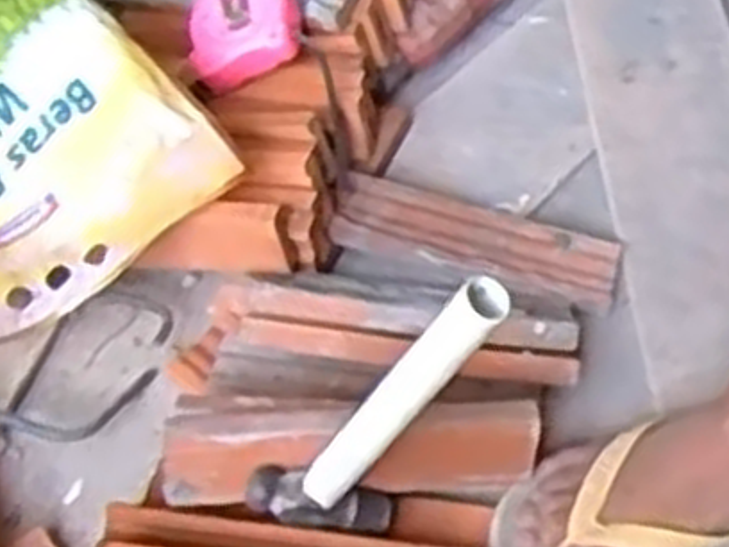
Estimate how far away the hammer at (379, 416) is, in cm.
71.8
